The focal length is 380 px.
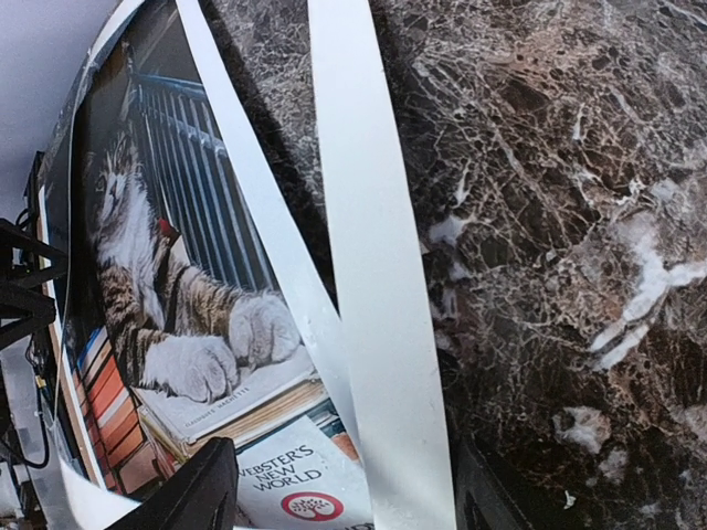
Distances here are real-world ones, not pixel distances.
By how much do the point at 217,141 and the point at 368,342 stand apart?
0.346 feet

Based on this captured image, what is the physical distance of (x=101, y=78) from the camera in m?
0.255

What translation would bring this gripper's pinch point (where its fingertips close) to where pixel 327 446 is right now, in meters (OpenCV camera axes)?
(-0.006, 0.007, 0.019)

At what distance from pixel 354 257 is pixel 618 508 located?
106mm

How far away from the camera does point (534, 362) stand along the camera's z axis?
0.288ft

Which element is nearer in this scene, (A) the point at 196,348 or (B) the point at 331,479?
(B) the point at 331,479

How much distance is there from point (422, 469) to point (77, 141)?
0.357 m

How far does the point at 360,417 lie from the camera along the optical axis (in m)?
0.103

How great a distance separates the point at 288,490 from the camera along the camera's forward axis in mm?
122

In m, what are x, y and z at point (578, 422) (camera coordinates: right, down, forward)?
(0.061, 0.041, 0.080)

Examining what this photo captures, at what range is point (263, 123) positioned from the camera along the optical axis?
0.143m

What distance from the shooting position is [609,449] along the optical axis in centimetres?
7.4

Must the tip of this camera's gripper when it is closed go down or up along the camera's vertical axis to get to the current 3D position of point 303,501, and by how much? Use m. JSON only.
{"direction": "down", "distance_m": 0.033}

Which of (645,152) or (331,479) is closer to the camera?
(645,152)

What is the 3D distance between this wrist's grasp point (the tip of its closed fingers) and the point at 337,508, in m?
0.034

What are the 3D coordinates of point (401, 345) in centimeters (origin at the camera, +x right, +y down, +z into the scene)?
(1.5, 2.1, 9.8)

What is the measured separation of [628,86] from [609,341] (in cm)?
6.8

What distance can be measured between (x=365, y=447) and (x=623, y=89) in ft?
0.409

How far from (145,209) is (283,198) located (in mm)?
103

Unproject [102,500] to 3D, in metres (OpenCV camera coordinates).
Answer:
(-0.209, 0.203, 0.238)

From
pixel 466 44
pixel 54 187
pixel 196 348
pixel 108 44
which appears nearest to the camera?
pixel 466 44

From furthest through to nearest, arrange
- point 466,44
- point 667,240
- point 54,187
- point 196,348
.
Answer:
1. point 54,187
2. point 196,348
3. point 466,44
4. point 667,240

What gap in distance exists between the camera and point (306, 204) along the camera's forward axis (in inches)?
5.08

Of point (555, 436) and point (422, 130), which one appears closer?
point (555, 436)

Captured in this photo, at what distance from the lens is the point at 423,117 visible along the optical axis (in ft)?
0.350

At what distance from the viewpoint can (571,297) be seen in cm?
8.4

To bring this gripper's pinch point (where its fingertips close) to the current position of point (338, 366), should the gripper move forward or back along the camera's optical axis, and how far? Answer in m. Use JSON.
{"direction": "forward", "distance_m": 0.018}
